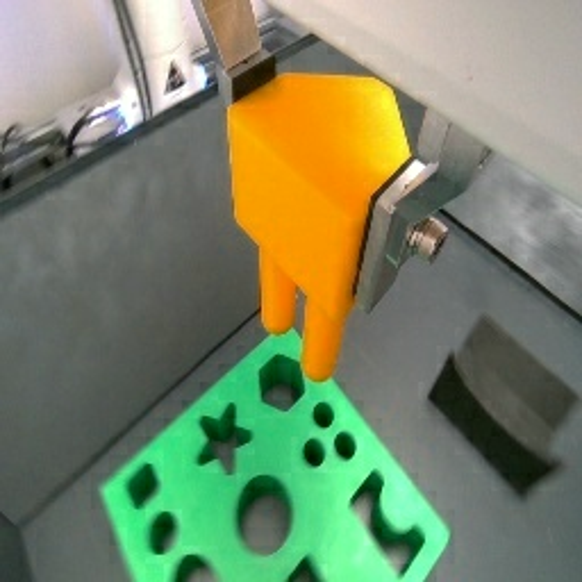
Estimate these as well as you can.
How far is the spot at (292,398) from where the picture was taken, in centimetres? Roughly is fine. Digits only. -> 43
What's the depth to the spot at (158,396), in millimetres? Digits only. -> 424
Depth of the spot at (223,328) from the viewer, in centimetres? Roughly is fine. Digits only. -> 46
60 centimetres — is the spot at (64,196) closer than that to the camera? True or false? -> True
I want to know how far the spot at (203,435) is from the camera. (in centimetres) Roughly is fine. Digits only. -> 36
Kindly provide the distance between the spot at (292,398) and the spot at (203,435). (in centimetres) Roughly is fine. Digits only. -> 11
